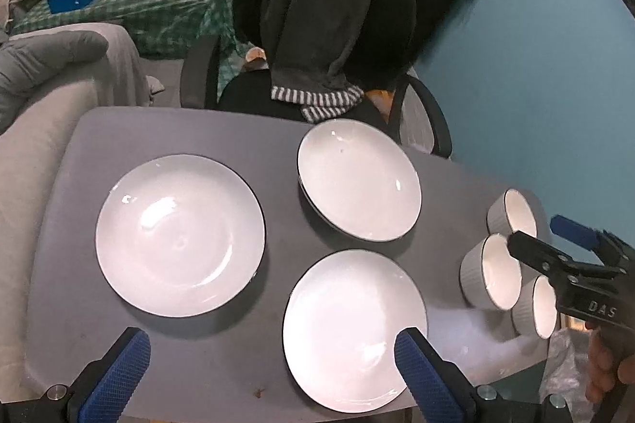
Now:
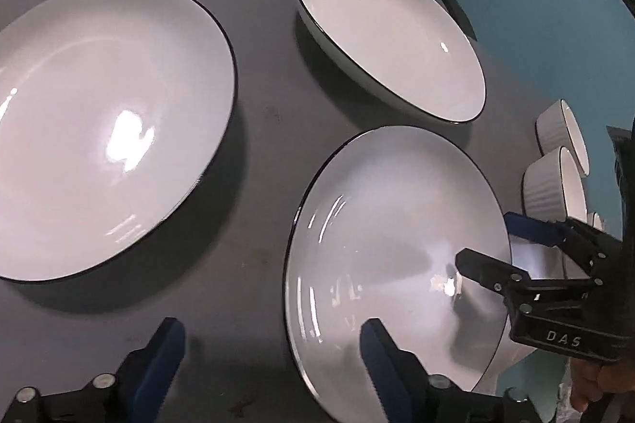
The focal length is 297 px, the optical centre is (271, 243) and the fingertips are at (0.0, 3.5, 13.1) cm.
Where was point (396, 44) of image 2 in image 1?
[362, 188]
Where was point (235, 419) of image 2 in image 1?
[256, 398]
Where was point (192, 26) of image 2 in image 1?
[242, 197]
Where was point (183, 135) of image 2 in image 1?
[239, 259]
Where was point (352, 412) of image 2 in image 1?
[326, 401]
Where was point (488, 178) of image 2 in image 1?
[413, 276]
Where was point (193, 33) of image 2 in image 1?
[243, 202]
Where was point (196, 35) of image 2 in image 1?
[245, 203]
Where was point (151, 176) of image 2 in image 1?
[223, 277]
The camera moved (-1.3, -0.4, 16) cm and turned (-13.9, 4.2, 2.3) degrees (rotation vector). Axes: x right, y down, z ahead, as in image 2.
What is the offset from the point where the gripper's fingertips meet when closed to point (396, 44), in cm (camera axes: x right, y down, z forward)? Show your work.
In image 1: (362, 188)
Lens distortion: too large to triangulate
Depth by eye ≈ 17.6 cm
Right of the camera ≈ 9.7 cm
Down from the camera ≈ -15.3 cm
From the fingertips = (right, down, depth) - fingertips = (9.7, -15.3, 17.6) - (0.0, 3.5, 13.1) = (9.7, -18.8, 4.5) cm
Would closing now pinch that exact spot? no
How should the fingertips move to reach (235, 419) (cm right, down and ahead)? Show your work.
In image 1: (256, 398)
Lens distortion: large, but it mostly cancels out here
Without the rotation = (256, 398) rotated by (13.9, -4.2, -2.3) degrees = (241, 317)
Shift in y = 317 - 419 = -102 px
Pixels from centre = 317 - 243 = 74 px
Depth = (focal length · move down - pixels from centre · move ahead) / shift = (297 · (-0.4) - 74 · 16) / (-102) = (-118.8 - 1184) / (-102) = -1302.8 / (-102) = 12.8 cm
Right of the camera ≈ -1.8 cm
Down from the camera ≈ 8.8 cm
From the fingertips = (right, down, depth) - fingertips = (-1.8, 8.8, 12.8) - (0.0, 3.5, 13.1) = (-1.8, 5.3, -0.3) cm
Would closing now pinch that exact spot? no
